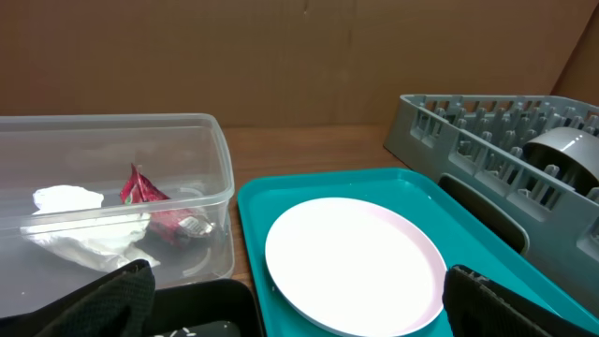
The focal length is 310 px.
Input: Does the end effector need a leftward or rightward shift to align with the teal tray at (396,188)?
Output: Right
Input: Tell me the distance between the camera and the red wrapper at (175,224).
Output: Approx. 247 mm
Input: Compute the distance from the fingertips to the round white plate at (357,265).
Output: Approx. 242 mm
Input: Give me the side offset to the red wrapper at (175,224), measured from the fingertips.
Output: Left: 101 mm
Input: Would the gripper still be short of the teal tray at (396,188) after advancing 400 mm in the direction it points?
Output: Nope
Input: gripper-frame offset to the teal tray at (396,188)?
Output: Right: 148 mm, then down: 161 mm, then forward: 340 mm
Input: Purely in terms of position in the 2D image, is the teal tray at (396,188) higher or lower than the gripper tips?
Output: Higher
